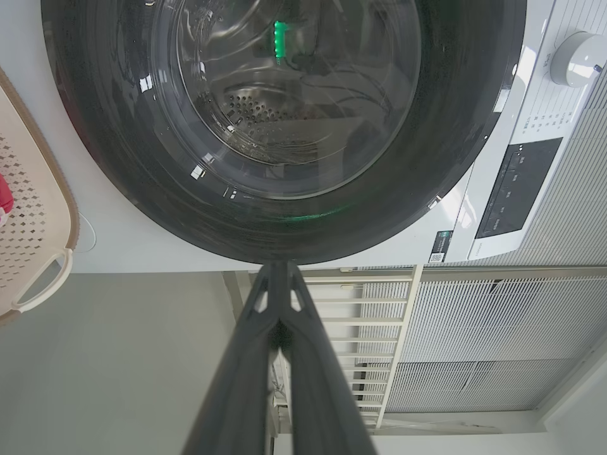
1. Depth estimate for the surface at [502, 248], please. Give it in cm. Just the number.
45.0
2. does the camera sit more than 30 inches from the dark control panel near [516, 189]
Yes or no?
No
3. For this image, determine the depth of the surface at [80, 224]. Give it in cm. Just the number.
44.8
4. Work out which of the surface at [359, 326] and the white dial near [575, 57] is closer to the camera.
white dial near [575, 57]
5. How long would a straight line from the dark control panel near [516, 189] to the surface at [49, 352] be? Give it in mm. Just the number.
806
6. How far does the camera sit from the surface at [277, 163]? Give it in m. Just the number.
0.449
